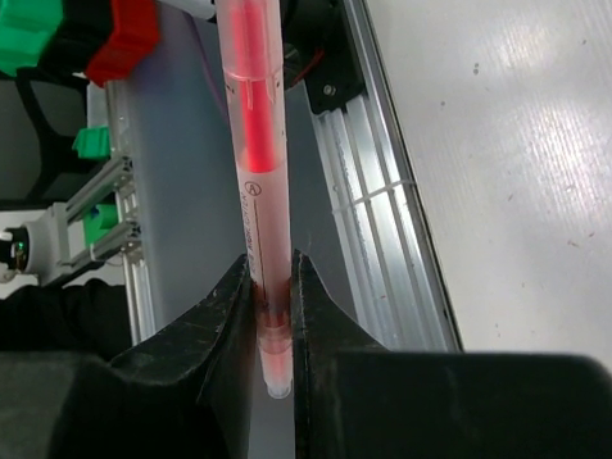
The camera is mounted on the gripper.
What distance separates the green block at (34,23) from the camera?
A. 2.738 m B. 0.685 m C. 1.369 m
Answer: B. 0.685 m
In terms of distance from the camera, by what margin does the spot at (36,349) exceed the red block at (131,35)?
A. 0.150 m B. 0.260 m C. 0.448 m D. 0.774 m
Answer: B. 0.260 m
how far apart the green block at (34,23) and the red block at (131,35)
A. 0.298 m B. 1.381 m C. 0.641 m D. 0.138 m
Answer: D. 0.138 m
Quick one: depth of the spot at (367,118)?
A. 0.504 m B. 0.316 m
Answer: A. 0.504 m
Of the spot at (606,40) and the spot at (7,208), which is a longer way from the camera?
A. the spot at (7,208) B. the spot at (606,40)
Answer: A. the spot at (7,208)
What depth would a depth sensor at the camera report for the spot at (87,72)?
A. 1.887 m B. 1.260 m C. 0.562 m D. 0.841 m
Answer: D. 0.841 m
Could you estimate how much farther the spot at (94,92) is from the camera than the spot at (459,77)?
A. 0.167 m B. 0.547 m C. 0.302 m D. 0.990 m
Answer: D. 0.990 m
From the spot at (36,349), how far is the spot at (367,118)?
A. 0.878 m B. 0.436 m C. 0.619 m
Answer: A. 0.878 m
